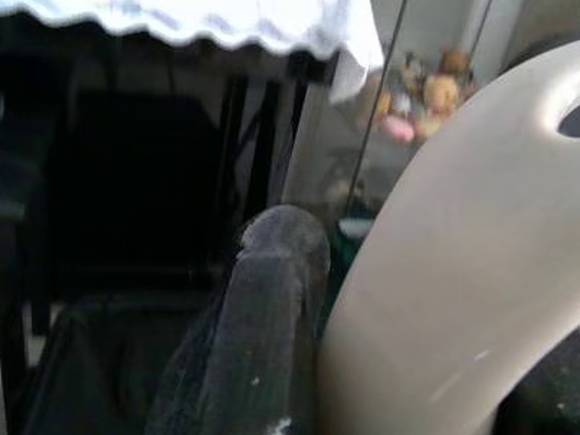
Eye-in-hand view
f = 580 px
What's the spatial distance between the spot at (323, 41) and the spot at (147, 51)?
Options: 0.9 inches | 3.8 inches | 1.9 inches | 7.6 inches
7.6 inches
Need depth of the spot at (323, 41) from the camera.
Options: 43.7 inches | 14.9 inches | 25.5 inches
25.5 inches
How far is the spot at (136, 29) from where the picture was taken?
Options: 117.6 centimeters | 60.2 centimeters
60.2 centimeters
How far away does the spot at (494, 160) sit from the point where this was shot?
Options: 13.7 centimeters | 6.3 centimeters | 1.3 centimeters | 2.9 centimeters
6.3 centimeters
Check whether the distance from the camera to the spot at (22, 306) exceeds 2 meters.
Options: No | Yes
No
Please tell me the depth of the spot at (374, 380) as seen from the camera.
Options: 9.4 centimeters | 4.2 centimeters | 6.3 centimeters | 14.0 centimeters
6.3 centimeters
